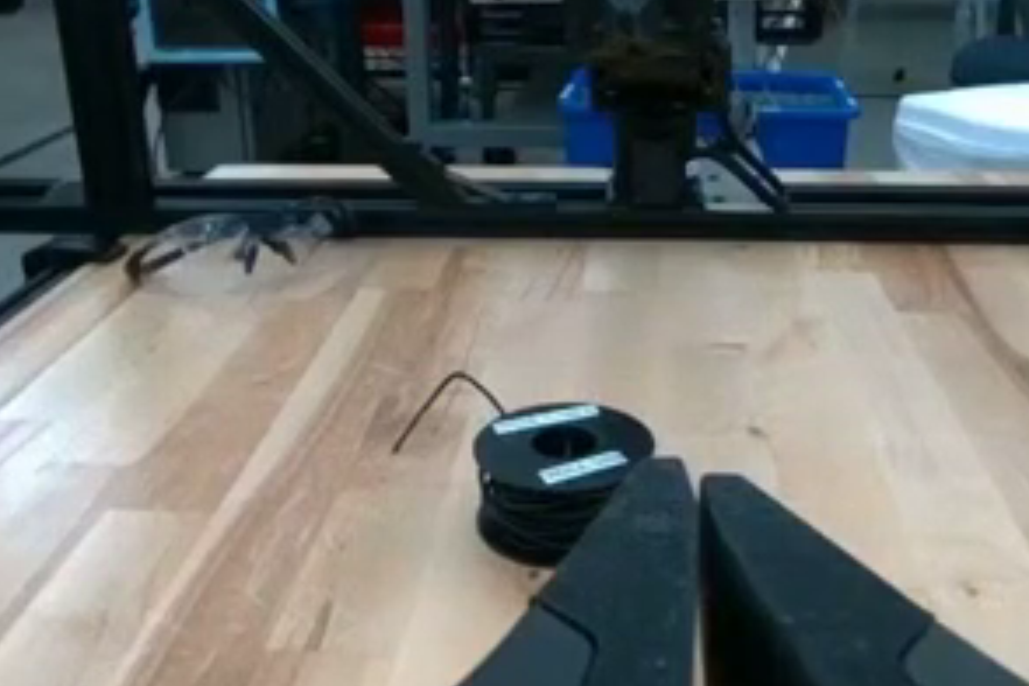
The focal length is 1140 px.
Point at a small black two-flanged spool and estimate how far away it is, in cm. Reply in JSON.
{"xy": [565, 449], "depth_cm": 43.0}
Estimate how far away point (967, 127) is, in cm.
179.0
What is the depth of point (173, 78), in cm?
271.8
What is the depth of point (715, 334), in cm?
60.3
